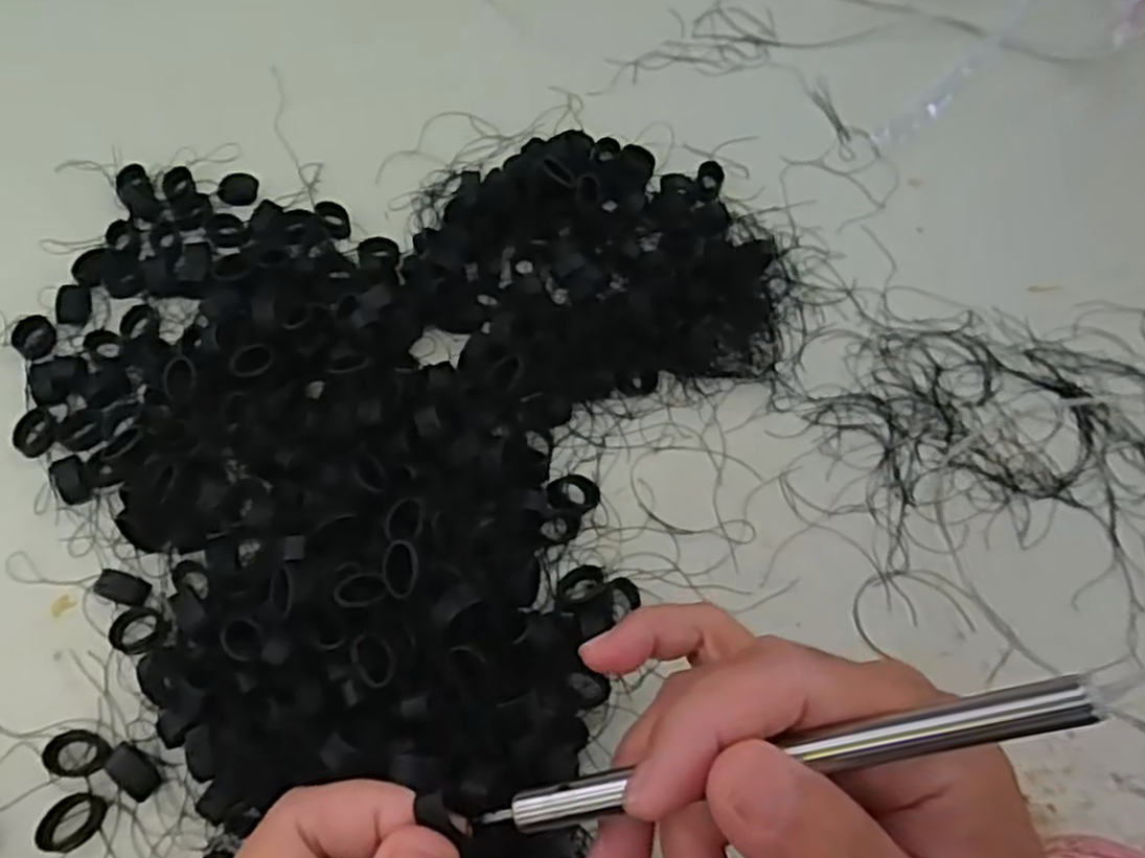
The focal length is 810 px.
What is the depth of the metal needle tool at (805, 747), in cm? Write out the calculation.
Opposite edges: (481, 816), (1097, 699)
Actual size across the view ≈ 13.6 cm
Size in pixels = √((1097 - 481)² + (816 - 699)²) = 627 px
Depth = focal length · actual size / size in pixels = 810 · 13.6 / 627 = 17.6 cm
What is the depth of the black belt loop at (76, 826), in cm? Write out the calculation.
Opposite edges: (41, 850), (101, 796)
Actual size across the view ≈ 2.8 cm
Size in pixels = √((101 - 41)² + (850 - 796)²) = 81 px
Depth = focal length · actual size / size in pixels = 810 · 2.8 / 81 = 28.0 cm
